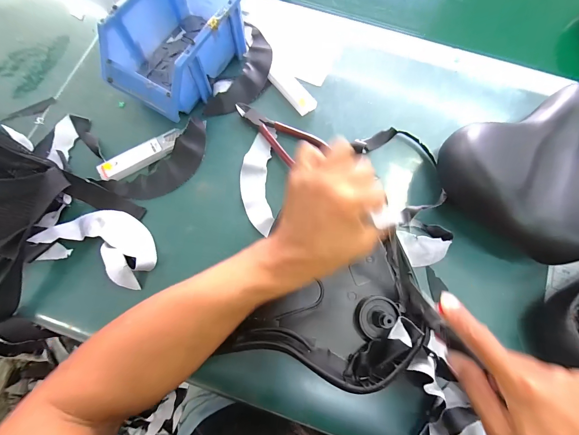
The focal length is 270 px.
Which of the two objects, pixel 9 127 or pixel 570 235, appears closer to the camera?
pixel 570 235

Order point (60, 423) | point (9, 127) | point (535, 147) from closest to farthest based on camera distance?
point (60, 423)
point (535, 147)
point (9, 127)

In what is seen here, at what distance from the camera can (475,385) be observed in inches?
7.82

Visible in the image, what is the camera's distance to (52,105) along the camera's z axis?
14.74 inches

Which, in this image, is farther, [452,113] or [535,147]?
[452,113]

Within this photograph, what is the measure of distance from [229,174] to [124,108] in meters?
0.187

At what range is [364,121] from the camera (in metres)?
0.378

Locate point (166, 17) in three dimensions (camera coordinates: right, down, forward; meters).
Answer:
(-0.175, -0.284, 0.388)

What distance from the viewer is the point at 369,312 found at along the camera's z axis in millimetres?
257

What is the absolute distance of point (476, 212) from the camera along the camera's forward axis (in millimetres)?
308

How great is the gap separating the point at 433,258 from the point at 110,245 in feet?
1.201

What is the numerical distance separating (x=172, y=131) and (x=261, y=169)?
0.129m

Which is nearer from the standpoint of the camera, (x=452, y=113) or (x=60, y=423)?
(x=60, y=423)

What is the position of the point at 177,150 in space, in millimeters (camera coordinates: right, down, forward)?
(-144, -86, 349)

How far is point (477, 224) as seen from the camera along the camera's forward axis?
1.027 ft

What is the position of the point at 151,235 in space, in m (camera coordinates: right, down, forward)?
(-0.166, 0.022, 0.326)

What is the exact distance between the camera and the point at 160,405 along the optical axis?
54.3cm

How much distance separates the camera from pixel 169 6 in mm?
383

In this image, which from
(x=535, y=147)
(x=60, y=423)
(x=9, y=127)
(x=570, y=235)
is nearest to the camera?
(x=60, y=423)

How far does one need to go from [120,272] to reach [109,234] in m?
0.048

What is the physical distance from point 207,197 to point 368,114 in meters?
0.247

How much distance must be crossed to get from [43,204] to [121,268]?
102 mm

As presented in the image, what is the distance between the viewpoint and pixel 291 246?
209 millimetres
